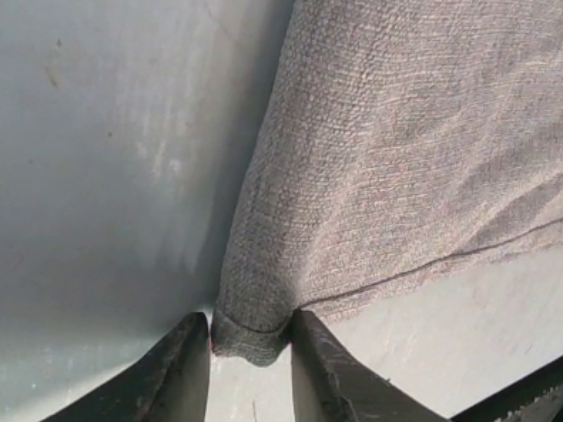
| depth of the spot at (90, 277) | 12.1 centimeters |
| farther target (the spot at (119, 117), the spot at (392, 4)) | The spot at (392, 4) |
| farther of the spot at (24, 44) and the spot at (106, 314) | The spot at (106, 314) |
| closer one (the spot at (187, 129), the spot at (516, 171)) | The spot at (187, 129) |
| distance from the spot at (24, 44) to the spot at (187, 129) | 3.6 centimeters |
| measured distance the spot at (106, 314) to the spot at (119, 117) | 4.4 centimeters |
